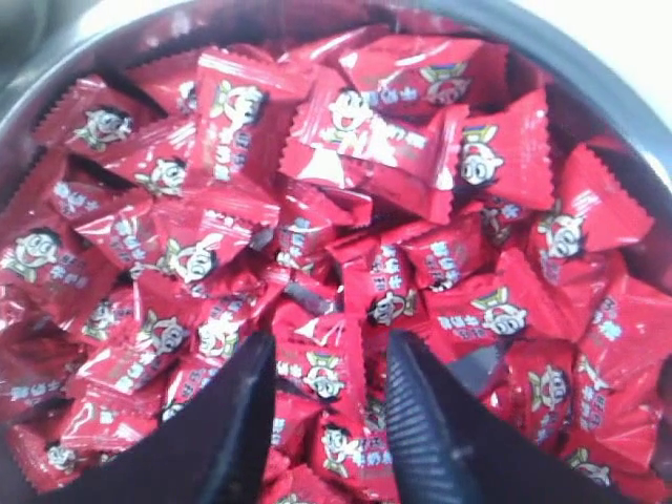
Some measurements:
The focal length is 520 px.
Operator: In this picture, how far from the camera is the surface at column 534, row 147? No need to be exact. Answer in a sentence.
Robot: The estimated depth of the surface at column 534, row 147 from the camera is 0.12 meters.
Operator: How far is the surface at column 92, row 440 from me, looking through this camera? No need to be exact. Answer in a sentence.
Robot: The surface at column 92, row 440 appears at a camera distance of 0.18 meters.
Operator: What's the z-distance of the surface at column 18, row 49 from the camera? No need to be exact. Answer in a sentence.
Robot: The distance from the camera to the surface at column 18, row 49 is 0.16 meters.
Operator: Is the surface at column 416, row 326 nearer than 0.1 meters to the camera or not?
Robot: no
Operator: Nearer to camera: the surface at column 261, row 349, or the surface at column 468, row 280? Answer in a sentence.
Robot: The surface at column 261, row 349 and the surface at column 468, row 280 differ in depth, and the closer of them is the surface at column 261, row 349.
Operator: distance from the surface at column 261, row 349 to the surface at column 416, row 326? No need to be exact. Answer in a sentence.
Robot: Measured in 3D, the distance from the surface at column 261, row 349 to the surface at column 416, row 326 is 0.07 meters.
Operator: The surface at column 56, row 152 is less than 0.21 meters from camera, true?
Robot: yes
